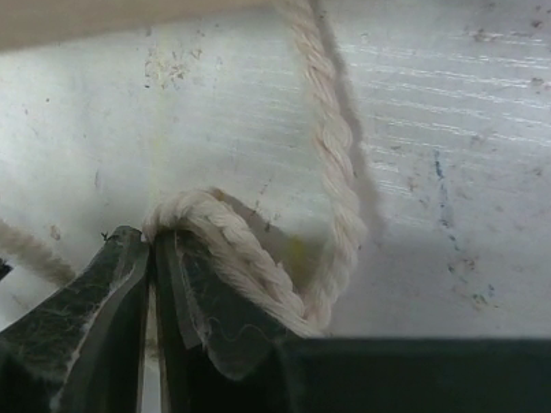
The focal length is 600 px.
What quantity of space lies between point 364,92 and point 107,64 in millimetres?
68

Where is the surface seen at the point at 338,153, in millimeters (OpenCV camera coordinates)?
(12, -10, 117)

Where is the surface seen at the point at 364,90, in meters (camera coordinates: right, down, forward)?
(0.016, -0.021, 0.111)

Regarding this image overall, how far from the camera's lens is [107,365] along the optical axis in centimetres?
7.8

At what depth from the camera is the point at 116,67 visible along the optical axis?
0.464ft

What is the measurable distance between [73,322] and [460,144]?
6.9cm

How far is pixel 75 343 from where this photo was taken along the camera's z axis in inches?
2.93

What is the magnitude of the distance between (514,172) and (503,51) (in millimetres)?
20

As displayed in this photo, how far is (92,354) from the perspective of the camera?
0.232ft

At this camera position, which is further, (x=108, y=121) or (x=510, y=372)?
(x=108, y=121)

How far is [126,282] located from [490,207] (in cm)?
6.3

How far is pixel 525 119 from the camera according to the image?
0.099 m

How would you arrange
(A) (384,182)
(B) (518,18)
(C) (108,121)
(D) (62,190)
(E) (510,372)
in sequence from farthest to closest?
(D) (62,190) > (C) (108,121) > (A) (384,182) > (B) (518,18) > (E) (510,372)

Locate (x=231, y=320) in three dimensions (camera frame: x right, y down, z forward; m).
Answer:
(-0.007, 0.017, 0.088)

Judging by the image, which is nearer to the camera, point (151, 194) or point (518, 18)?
point (518, 18)

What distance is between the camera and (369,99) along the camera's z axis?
11.1 centimetres

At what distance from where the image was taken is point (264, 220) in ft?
0.438

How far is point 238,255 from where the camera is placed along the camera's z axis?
136 mm

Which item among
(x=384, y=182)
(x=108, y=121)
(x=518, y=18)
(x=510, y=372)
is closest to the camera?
(x=510, y=372)

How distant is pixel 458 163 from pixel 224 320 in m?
0.049

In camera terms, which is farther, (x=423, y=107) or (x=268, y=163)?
(x=268, y=163)

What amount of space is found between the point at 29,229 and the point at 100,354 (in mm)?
130

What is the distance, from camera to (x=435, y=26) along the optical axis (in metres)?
0.101
